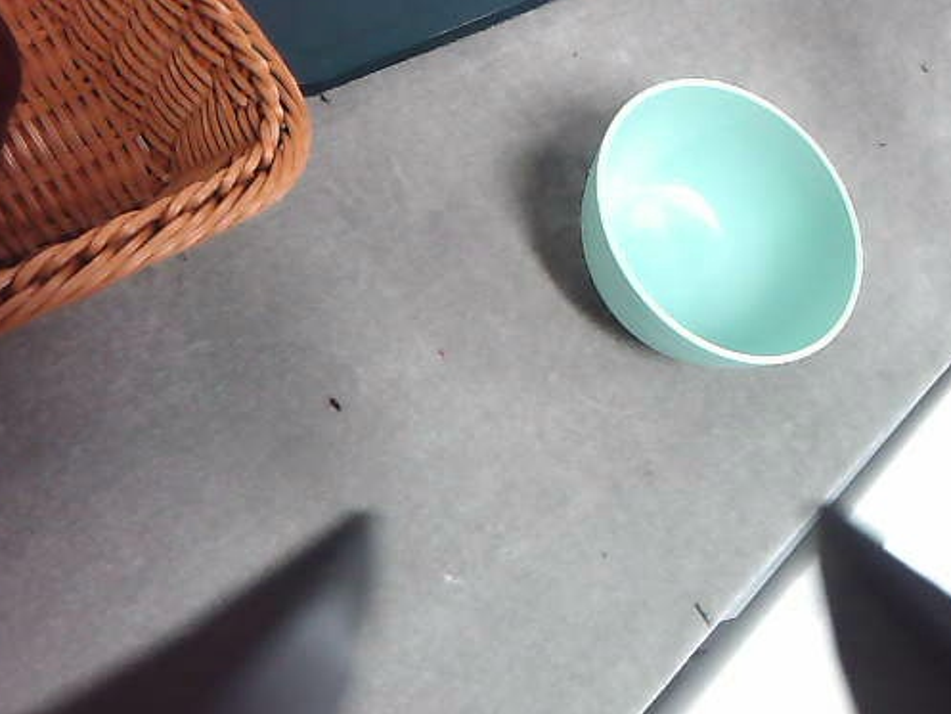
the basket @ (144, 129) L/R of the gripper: Left
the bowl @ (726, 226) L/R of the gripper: Right
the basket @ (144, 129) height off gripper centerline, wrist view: 2.8 centimeters up
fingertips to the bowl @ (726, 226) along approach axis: 28.4 centimeters
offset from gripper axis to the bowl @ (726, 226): 5.9 centimeters right, 2.8 centimeters down
